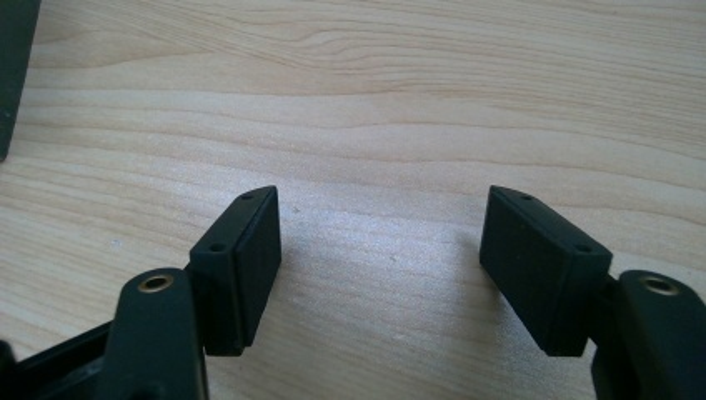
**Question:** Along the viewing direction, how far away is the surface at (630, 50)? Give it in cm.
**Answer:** 15.0 centimetres.

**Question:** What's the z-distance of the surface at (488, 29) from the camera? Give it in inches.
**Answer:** 6.2 inches.

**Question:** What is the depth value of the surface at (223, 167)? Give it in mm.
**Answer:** 126 millimetres.

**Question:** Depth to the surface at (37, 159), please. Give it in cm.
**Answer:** 12.7 centimetres.

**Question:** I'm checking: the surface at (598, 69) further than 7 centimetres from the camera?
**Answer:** Yep.

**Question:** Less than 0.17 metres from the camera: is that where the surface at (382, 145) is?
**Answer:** Yep.

